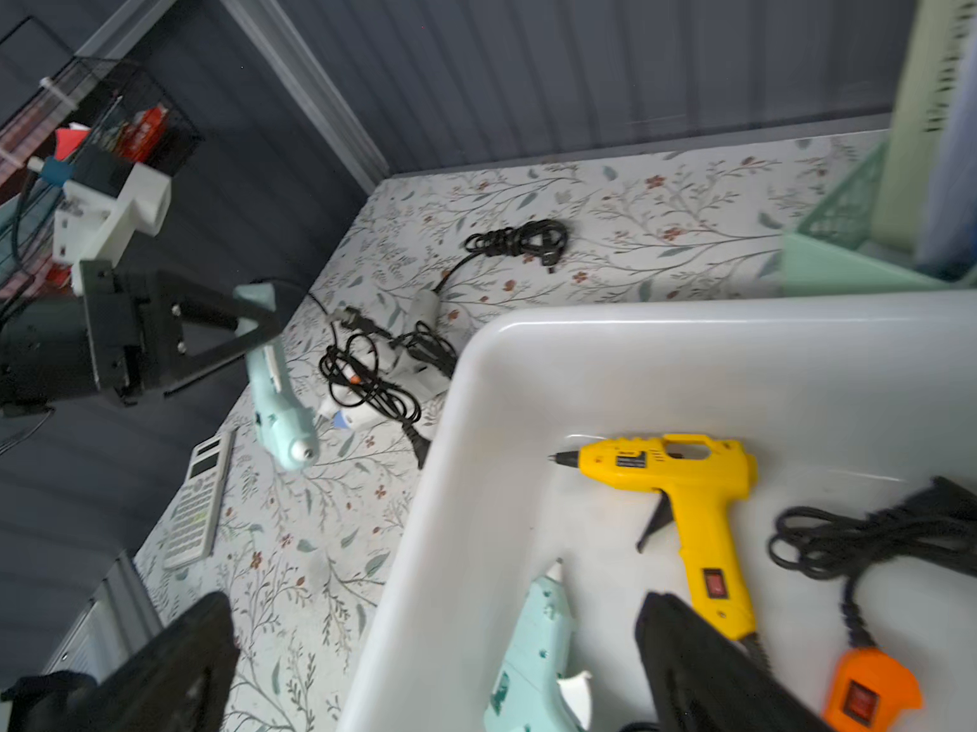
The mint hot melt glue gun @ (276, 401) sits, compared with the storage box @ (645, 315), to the left in the photo.
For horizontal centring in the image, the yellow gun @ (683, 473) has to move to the left.
